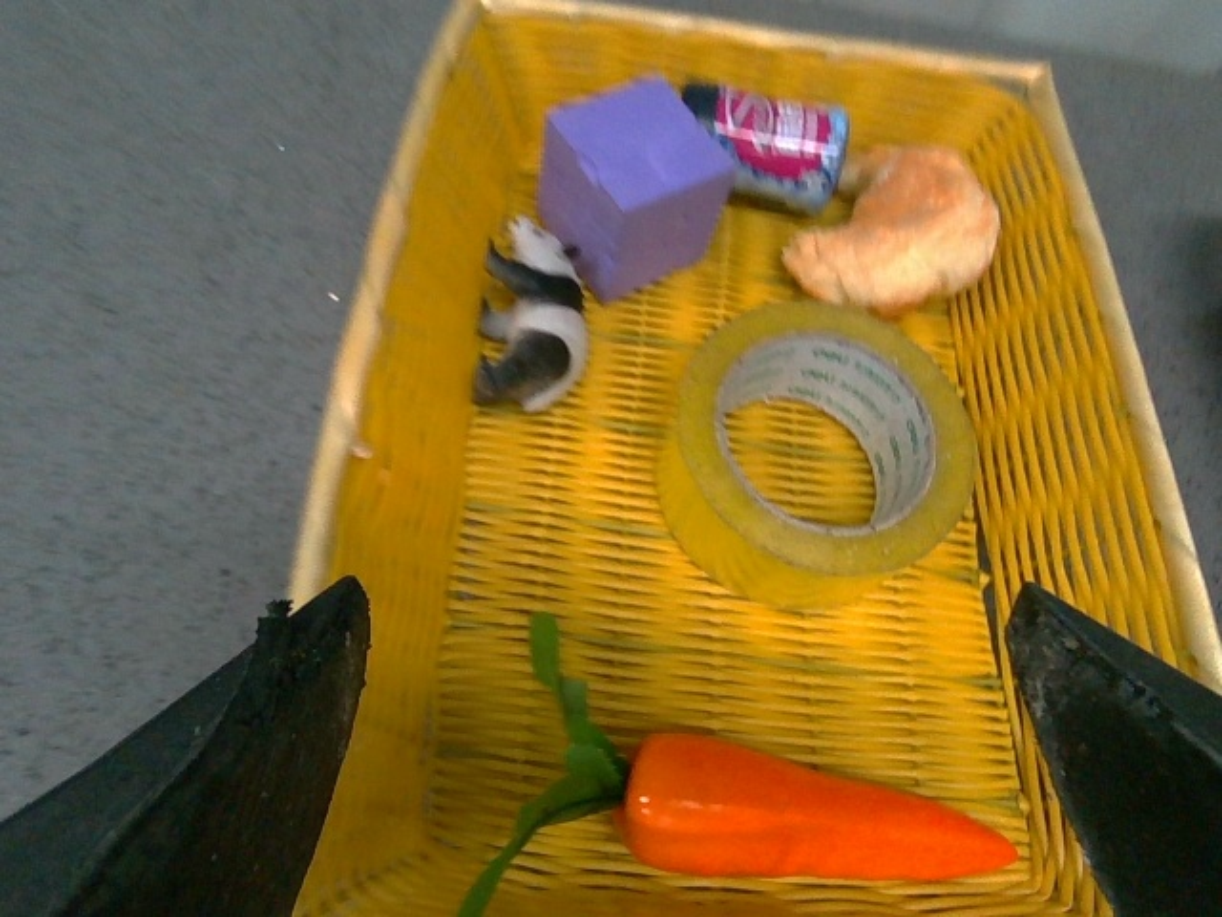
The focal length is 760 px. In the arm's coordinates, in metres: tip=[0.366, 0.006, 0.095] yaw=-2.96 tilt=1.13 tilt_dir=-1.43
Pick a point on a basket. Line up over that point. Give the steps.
Basket: at (478, 516)
Spot straight below the gripper: (589, 820)
Offset right in the picture ≈ -0.044 m
Offset up in the picture ≈ 0.107 m
Picture right, in the arm's axes = (cos(yaw), sin(yaw)) = (cos(-2.96), sin(-2.96)) = (-0.984, -0.181)
Picture up, in the arm's axes = (-sin(yaw), cos(yaw)) = (0.181, -0.984)
Move = offset right × picture right + offset up × picture up = -0.044 × (-0.984, -0.181) + 0.107 × (0.181, -0.984) = (0.063, -0.097) m
Goal = tip + move = (0.366, 0.006) + (0.063, -0.097) = (0.429, -0.091) m
Distance to move = √(0.063² + (-0.097)²) = 0.116 m
Lined up already (within 0.02 m)? 0.116 ≥ 0.02, so no
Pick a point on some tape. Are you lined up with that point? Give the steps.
Tape: at (833, 358)
Spot straight below the gripper: (589, 820)
Offset right in the picture ≈ 0.088 m
Offset up in the picture ≈ 0.162 m
Picture right, in the arm's axes = (cos(yaw), sin(yaw)) = (cos(-2.96), sin(-2.96)) = (-0.984, -0.181)
Picture up, in the arm's axes = (-sin(yaw), cos(yaw)) = (0.181, -0.984)
Move = offset right × picture right + offset up × picture up = 0.088 × (-0.984, -0.181) + 0.162 × (0.181, -0.984) = (-0.057, -0.175) m
Goal = tip + move = (0.366, 0.006) + (-0.057, -0.175) = (0.309, -0.169) m
Distance to move = √((-0.057)² + (-0.175)²) = 0.184 m
Lined up (within 0.02 m)? 0.184 ≥ 0.02, so no
